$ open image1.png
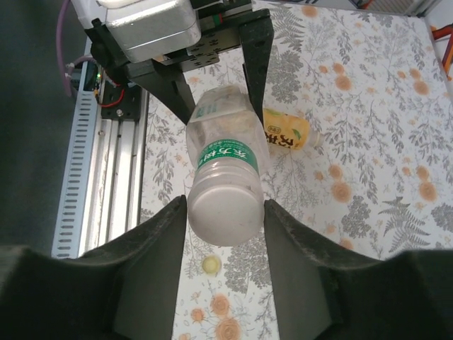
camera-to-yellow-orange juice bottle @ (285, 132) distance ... 0.508 metres
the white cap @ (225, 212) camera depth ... 0.138 metres
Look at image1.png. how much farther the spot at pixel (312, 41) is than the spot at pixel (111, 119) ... 0.142 metres
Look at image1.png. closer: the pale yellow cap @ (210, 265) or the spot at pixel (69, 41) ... The pale yellow cap @ (210, 265)
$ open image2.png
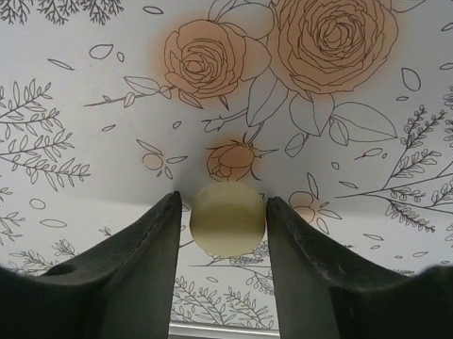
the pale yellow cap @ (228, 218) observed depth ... 0.140 metres
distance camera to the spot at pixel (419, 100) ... 0.124 metres
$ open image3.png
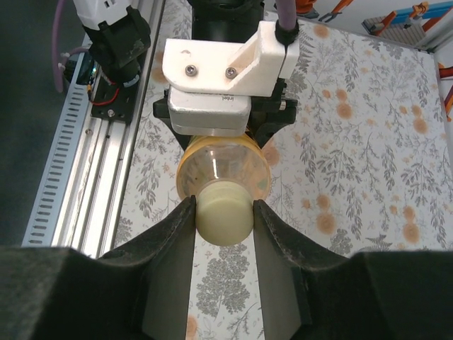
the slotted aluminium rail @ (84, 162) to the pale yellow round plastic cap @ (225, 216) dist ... 0.417 metres
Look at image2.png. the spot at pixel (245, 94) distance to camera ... 0.126 metres
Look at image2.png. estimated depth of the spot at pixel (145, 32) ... 0.115 metres
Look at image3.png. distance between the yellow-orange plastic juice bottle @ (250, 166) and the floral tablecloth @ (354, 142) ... 0.509 metres
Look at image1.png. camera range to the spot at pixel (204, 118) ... 0.203 metres
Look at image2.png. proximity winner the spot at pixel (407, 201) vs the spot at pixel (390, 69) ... The spot at pixel (390, 69)
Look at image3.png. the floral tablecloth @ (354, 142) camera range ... 0.609 metres
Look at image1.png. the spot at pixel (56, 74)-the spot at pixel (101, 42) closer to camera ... The spot at pixel (101, 42)
